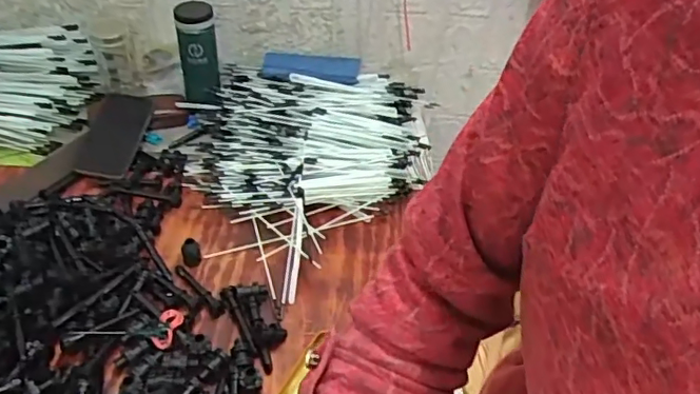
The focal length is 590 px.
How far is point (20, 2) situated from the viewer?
1051 mm

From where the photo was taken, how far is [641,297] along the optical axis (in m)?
0.188

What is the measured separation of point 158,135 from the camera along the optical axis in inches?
39.83

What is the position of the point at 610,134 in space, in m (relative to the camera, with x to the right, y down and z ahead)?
(0.090, -0.022, 0.204)

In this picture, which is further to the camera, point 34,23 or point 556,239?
point 34,23

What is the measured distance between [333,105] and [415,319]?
0.683 metres

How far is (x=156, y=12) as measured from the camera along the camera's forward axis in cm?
105.5

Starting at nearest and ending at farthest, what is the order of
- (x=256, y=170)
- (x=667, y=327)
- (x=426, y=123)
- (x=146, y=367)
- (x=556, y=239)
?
(x=667, y=327) < (x=556, y=239) < (x=146, y=367) < (x=256, y=170) < (x=426, y=123)

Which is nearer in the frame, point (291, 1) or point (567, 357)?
point (567, 357)

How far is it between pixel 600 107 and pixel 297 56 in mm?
898

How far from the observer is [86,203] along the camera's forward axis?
832 millimetres

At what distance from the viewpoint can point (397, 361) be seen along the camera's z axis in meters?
0.340

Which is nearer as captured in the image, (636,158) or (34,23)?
(636,158)

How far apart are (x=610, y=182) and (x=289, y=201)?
635 mm

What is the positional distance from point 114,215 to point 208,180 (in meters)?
0.141

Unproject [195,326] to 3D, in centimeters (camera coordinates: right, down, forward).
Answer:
(-18.7, 15.6, 71.7)

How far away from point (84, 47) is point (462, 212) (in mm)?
969

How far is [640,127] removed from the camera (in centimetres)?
19.3

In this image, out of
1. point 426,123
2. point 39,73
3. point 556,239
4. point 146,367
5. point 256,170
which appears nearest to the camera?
point 556,239

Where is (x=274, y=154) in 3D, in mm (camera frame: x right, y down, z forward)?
(-115, -65, 905)

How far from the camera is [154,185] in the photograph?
882mm

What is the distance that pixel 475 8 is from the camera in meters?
1.033

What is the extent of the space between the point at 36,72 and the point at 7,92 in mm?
56
